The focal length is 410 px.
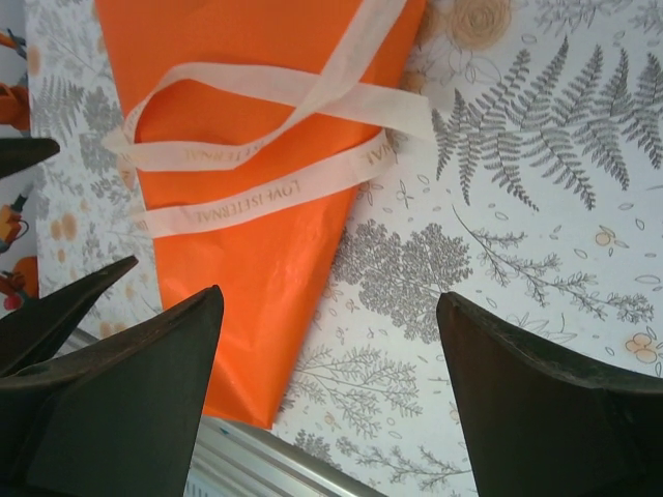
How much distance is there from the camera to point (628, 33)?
222mm

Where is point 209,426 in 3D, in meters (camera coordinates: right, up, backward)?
(-0.140, -0.203, -0.459)

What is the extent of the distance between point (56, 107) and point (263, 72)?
42.0 centimetres

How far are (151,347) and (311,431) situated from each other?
1.055 ft

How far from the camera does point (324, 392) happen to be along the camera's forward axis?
0.36 metres

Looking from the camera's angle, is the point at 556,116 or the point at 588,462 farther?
the point at 556,116

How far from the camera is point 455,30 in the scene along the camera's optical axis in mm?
269

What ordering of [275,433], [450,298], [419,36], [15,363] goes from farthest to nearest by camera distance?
[275,433], [419,36], [15,363], [450,298]

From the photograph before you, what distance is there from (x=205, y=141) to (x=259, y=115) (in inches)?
2.36

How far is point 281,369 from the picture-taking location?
14.13 inches

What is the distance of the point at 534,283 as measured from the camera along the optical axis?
26.2 cm

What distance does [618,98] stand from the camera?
22.8 cm

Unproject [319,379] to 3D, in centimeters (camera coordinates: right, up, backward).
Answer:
(-1.3, -11.9, -36.5)

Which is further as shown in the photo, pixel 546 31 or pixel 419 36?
pixel 419 36

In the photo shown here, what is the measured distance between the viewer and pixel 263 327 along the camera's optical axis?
0.35 metres

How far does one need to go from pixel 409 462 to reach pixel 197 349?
26.8 centimetres

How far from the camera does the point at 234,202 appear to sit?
1.099 feet
